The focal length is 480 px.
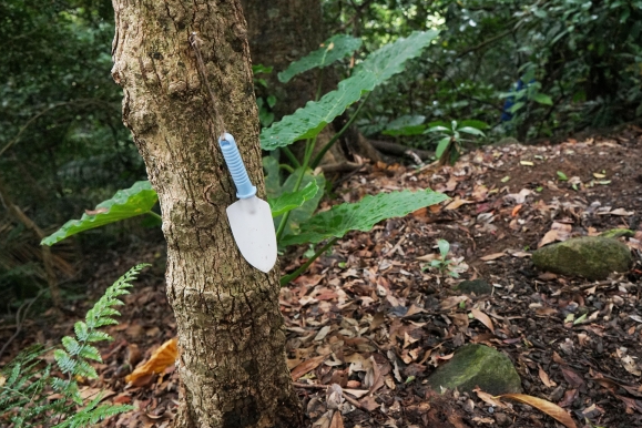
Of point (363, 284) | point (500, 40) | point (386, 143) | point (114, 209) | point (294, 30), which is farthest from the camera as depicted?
point (500, 40)

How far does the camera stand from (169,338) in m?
2.55

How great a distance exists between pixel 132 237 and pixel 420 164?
97.5 inches

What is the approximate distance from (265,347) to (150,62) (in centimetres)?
73

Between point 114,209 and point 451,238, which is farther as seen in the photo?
point 451,238

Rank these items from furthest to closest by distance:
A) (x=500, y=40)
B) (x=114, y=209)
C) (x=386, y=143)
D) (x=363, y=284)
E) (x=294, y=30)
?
(x=500, y=40), (x=386, y=143), (x=294, y=30), (x=363, y=284), (x=114, y=209)

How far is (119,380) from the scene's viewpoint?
2.18 metres

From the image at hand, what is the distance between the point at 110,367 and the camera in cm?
240

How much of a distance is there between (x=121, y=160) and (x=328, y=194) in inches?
76.2

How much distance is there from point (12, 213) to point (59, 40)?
1198 mm

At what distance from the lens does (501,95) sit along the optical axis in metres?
4.10

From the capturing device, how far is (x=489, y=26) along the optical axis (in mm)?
4747

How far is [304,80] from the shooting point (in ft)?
10.4

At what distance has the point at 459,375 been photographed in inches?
62.1

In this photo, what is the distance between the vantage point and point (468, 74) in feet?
18.6

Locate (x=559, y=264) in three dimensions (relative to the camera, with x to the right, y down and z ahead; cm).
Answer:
(102, 22, 207)

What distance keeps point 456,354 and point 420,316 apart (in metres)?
0.24

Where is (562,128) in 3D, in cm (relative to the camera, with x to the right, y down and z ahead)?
(221, -79, 440)

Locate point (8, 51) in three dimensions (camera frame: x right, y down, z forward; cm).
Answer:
(-199, -104, 307)

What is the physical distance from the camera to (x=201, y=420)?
4.26 feet

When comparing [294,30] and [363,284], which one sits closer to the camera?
[363,284]

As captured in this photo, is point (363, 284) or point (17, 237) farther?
point (17, 237)

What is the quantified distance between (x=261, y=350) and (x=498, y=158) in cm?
244
